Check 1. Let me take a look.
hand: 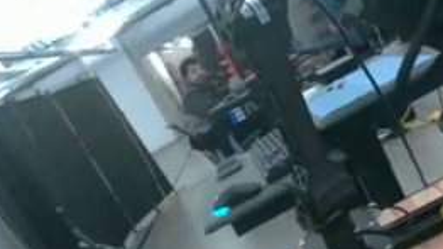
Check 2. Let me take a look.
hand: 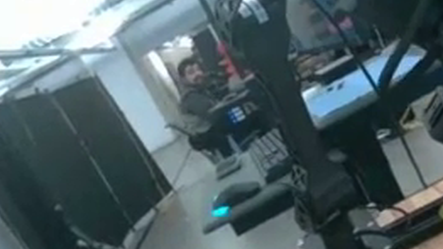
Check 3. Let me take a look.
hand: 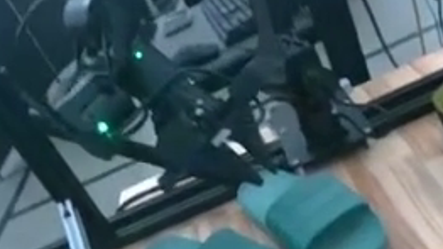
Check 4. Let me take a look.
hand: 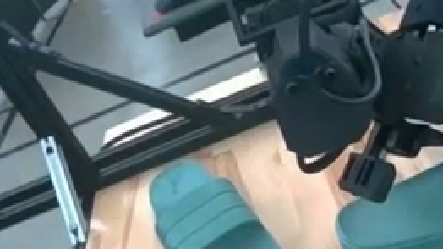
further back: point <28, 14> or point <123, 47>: Point <28, 14>.
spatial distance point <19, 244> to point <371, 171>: 233.8 centimeters.
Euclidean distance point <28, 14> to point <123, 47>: 124.7 centimeters.
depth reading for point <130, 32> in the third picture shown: 58.5 centimeters.
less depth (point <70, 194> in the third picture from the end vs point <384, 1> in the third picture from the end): Point <384, 1> in the third picture from the end.
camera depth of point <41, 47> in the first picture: 482.6 centimeters.
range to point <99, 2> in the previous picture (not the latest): 57.1 centimeters.
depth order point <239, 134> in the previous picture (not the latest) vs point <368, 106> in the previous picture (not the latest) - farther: Point <368, 106> in the previous picture (not the latest).
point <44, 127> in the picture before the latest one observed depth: 74.0 centimeters.
